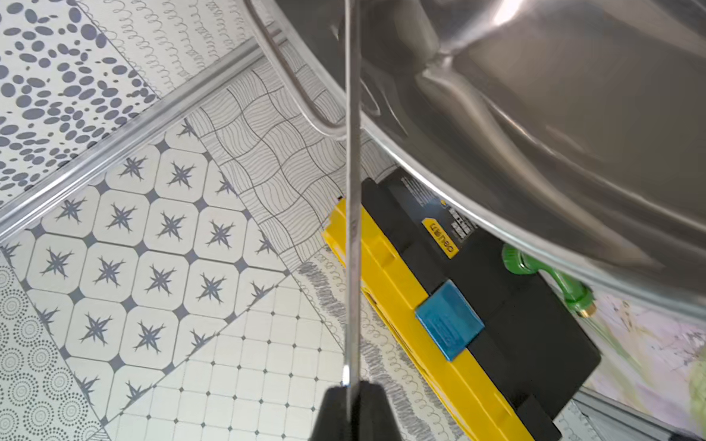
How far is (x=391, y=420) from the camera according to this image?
0.280 ft

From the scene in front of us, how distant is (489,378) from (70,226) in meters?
0.654

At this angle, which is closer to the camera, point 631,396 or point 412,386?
point 631,396

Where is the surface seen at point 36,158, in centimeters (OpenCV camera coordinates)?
(-45.9, -8.5, 57.0)

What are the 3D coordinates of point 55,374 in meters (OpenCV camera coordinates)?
(-0.446, 0.212, 0.620)

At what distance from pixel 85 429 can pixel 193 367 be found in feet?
0.547

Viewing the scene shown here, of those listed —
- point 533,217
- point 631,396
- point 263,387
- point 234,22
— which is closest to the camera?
point 533,217

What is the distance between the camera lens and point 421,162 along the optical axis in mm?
146

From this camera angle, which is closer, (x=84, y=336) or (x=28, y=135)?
(x=28, y=135)

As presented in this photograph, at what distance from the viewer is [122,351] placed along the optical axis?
2.076 ft

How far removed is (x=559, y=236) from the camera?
108 millimetres

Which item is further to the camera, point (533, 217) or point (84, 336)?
point (84, 336)

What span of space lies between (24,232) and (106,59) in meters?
0.323

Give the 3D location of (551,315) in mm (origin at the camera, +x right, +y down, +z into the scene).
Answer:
(241, 105, 501)

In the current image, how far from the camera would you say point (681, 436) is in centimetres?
47.2

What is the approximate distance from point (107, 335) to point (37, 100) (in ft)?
1.110

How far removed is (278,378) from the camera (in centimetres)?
65.3

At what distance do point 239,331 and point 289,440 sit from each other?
6.72 inches

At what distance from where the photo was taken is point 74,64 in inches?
18.53

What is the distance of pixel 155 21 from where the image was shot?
0.500 metres

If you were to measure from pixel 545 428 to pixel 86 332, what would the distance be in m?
0.648

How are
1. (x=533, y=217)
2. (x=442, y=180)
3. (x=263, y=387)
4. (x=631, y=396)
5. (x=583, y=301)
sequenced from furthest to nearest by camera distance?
(x=263, y=387) → (x=631, y=396) → (x=583, y=301) → (x=442, y=180) → (x=533, y=217)

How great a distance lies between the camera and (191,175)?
2.211 feet
